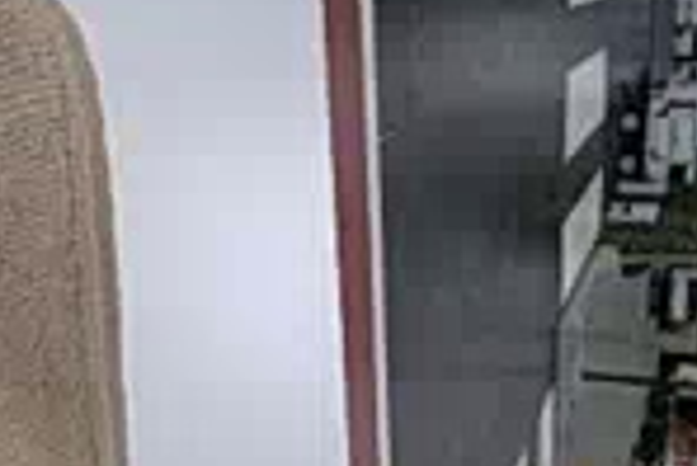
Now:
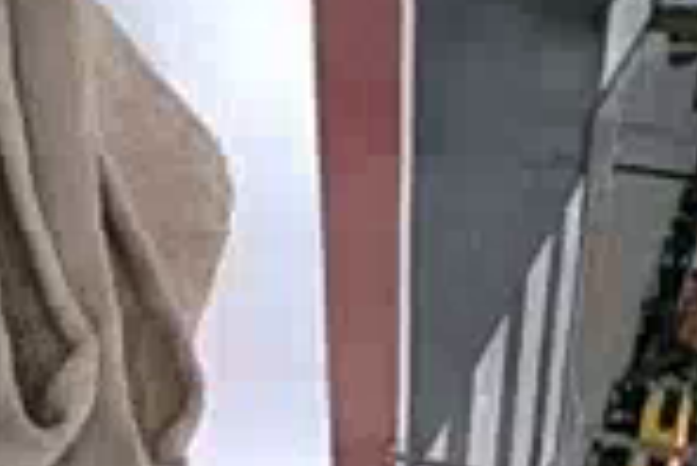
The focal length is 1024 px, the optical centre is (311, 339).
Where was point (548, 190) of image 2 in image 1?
[520, 402]
